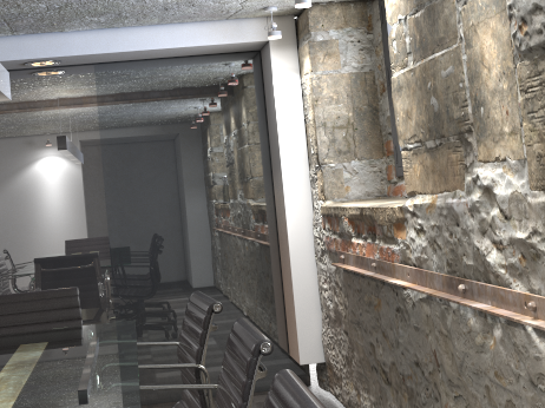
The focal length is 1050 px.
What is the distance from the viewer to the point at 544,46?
8.27 feet

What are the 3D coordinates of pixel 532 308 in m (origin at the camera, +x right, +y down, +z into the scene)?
(0.66, 0.26, 2.69)

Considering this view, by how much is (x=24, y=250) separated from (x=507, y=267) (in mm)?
3774

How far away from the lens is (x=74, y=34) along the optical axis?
5.70m

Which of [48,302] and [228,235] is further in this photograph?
[228,235]

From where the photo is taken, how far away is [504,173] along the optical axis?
2905 millimetres

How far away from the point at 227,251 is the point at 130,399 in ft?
12.0

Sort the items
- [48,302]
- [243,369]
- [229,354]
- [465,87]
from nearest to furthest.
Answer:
[243,369]
[229,354]
[465,87]
[48,302]

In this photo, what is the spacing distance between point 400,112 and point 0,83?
1.48m

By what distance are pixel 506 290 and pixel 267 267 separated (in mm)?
3423

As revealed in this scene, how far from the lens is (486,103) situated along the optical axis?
2.97m

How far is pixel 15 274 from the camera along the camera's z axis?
6.07m

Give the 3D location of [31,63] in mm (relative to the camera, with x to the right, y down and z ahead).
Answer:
(-1355, -790, 5800)

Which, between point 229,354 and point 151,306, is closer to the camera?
point 229,354

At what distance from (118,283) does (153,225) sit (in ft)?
1.29

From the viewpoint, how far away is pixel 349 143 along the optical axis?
558cm

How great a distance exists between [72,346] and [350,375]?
2.03 m

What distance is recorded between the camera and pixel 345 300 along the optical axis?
16.9 ft

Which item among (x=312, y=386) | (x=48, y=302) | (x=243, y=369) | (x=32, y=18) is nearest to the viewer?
(x=243, y=369)

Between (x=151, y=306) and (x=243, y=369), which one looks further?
(x=151, y=306)

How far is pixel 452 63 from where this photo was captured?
321cm

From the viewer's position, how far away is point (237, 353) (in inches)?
104

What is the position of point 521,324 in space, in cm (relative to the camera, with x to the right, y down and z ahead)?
(67, 32, 287)
